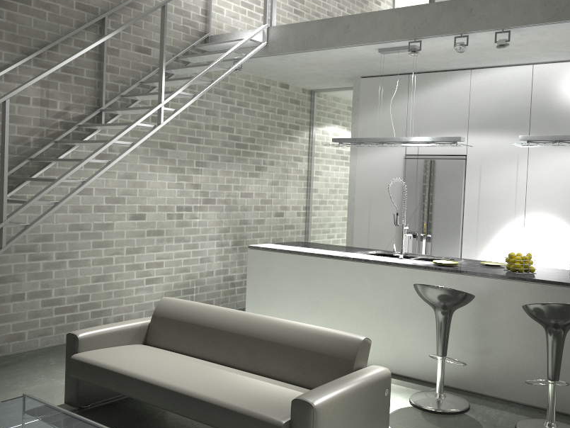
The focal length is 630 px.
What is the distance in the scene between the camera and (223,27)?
24.7 ft

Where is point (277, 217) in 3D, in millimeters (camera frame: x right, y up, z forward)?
(-105, -53, 8577)

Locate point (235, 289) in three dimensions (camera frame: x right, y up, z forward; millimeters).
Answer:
(-627, -955, 7981)

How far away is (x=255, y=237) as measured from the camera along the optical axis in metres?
8.24

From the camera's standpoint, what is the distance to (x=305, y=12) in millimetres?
8809

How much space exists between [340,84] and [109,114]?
3.39m

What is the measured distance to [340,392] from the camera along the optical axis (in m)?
3.31

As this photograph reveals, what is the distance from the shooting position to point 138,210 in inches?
263

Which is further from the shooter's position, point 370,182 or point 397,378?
point 370,182

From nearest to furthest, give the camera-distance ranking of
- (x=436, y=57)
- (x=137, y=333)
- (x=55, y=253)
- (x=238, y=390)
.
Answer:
1. (x=238, y=390)
2. (x=137, y=333)
3. (x=55, y=253)
4. (x=436, y=57)

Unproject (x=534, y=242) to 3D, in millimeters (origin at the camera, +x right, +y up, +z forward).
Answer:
(2622, -301, 6530)

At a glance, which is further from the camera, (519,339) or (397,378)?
(397,378)

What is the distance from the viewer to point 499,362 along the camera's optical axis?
16.0ft

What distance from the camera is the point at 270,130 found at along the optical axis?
329 inches

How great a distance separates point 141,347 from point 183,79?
277 centimetres

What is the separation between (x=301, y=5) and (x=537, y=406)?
616 cm

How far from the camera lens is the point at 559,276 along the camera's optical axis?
4.89 meters

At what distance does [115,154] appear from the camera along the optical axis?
6407 millimetres

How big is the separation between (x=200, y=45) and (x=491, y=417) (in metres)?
4.83

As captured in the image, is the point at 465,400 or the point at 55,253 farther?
the point at 55,253

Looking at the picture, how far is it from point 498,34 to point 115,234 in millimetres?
4140

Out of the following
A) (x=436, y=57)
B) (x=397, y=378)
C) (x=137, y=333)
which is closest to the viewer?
(x=137, y=333)

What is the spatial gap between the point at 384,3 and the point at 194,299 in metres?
6.17
